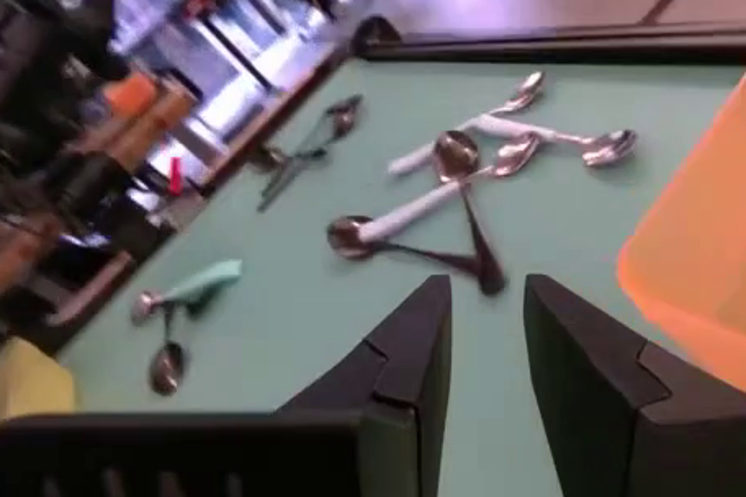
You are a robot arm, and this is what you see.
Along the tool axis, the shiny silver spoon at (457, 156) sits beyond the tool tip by 29 cm.
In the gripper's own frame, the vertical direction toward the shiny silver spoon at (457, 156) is down.
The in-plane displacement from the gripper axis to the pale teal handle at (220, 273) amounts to 23 cm to the left and 17 cm down.
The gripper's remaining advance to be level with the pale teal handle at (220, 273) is 35 cm.
